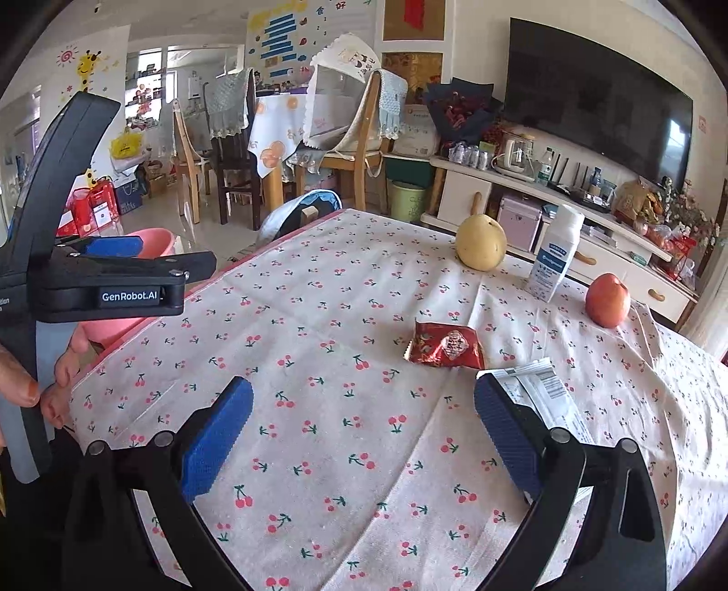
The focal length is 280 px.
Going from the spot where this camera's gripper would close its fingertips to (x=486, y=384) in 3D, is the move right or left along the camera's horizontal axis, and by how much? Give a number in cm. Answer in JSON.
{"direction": "right", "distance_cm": 4.5}

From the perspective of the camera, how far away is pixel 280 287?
32.9 cm

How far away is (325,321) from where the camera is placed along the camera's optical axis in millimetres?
286

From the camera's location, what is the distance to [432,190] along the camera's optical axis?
142.5 centimetres

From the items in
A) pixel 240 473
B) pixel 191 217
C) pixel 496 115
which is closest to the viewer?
pixel 240 473

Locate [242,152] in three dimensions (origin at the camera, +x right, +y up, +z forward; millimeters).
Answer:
(-675, 811, 1269)

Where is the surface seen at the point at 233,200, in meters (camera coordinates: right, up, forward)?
(-1.056, 0.801, 1.960)

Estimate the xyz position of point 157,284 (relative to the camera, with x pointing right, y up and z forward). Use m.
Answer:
(-0.091, 0.007, 0.097)

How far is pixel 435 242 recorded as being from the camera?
1.498ft

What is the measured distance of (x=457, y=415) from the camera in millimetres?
205

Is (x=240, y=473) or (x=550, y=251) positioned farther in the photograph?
(x=550, y=251)

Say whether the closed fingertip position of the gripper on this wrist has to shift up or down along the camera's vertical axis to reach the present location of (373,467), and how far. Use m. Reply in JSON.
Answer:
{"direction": "down", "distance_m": 0.079}

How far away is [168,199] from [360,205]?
2256 millimetres

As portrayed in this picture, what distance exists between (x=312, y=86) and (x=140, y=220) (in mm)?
2036

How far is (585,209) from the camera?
1.01 metres

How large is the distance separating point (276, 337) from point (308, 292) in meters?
0.08

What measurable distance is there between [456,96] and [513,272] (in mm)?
1336

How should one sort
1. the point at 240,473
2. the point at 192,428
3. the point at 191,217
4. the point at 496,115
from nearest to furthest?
the point at 192,428 < the point at 240,473 < the point at 496,115 < the point at 191,217

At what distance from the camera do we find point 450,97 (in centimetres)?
116.8

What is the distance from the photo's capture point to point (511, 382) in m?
0.21

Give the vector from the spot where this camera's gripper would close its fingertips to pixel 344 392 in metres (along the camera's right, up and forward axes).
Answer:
(-0.019, -0.038, 0.091)

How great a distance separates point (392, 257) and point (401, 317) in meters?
0.13

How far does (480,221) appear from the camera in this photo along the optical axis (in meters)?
0.36

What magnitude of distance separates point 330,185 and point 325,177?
0.14m

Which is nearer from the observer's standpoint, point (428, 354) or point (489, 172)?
point (428, 354)

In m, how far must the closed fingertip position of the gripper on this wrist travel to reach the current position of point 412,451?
0.09

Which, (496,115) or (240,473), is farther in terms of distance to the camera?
(496,115)
